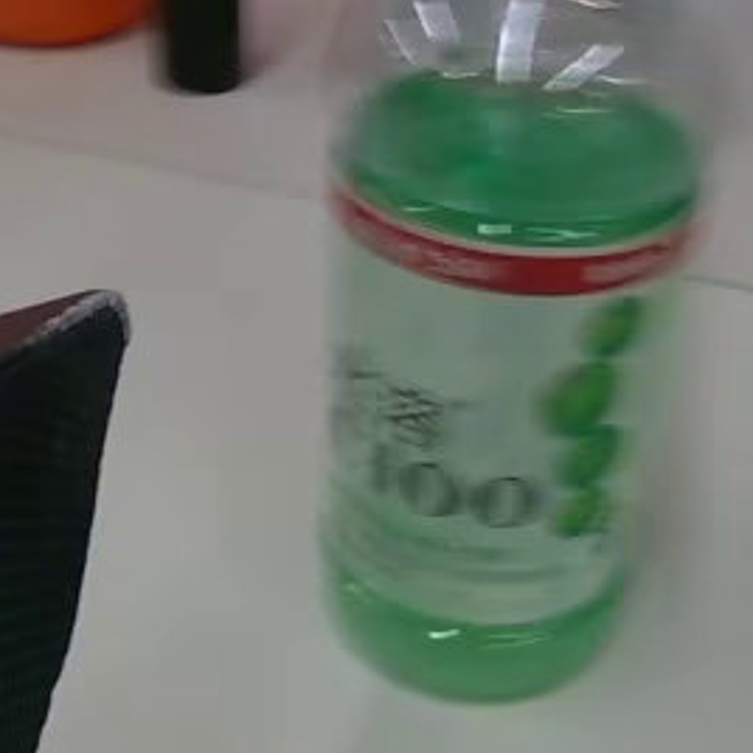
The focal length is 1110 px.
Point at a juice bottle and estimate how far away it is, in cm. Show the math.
Position in the image: (515, 195)
Edges: (344, 127), (690, 138)
Size in the image = sqrt((690 - 344)**2 + (138 - 127)**2) = 346 px
Actual size ~ 5.4 cm
Distance from the camera = focal length * actual size / size in the image = 1110 * 5.4 / 346 = 17.3 cm
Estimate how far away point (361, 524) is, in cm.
20.4
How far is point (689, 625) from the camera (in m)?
0.229
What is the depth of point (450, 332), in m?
0.173
